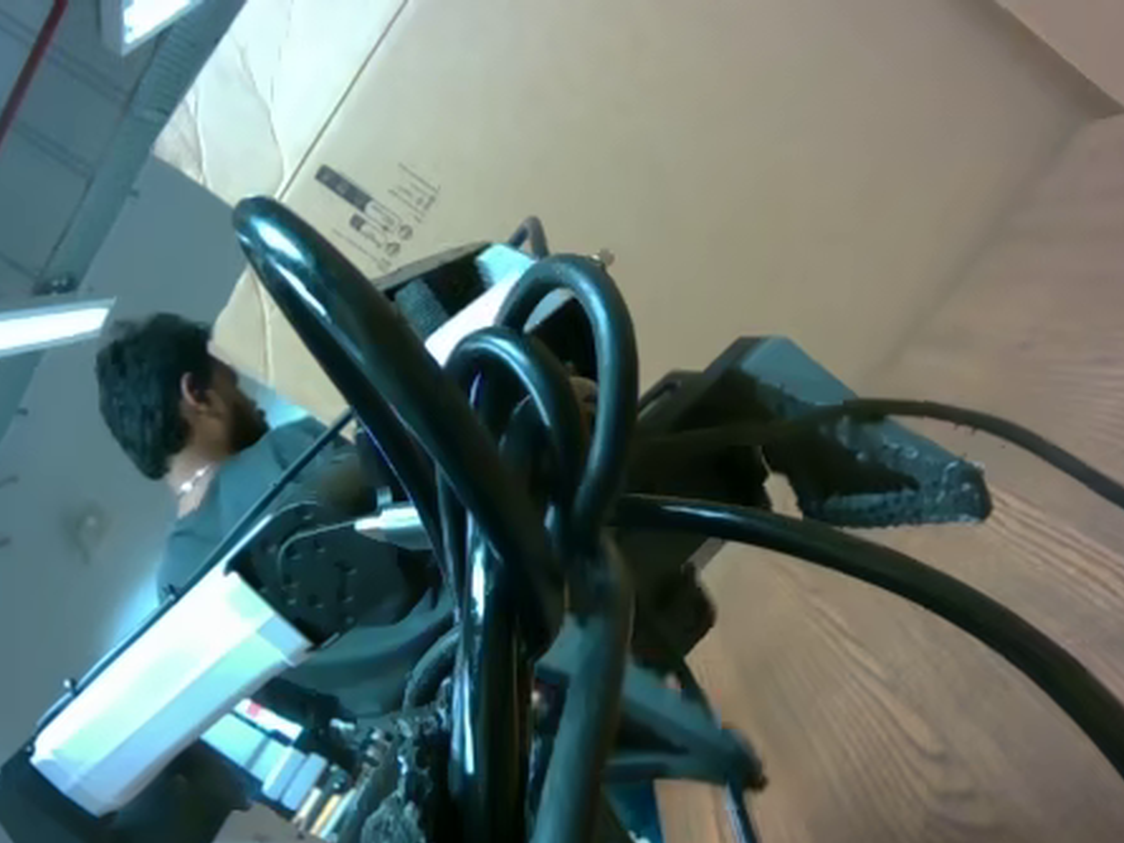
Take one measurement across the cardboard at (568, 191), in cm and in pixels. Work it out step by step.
Physical size ≈ 83.3 cm
Edge pixels: (277, 191), (1018, 191)
Size in pixels = 1018 − 277 = 741 px
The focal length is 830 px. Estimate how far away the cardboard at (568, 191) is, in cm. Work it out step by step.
Depth = focal length × physical size ÷ size in pixels = 830 × 83.3 ÷ 741 = 93.3 cm
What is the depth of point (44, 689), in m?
3.658
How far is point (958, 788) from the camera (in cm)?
50.0
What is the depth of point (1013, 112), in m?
0.884
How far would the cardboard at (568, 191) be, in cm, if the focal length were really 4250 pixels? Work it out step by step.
Depth = focal length × physical size ÷ size in pixels = 4250 × 83.3 ÷ 741 = 477.8 cm
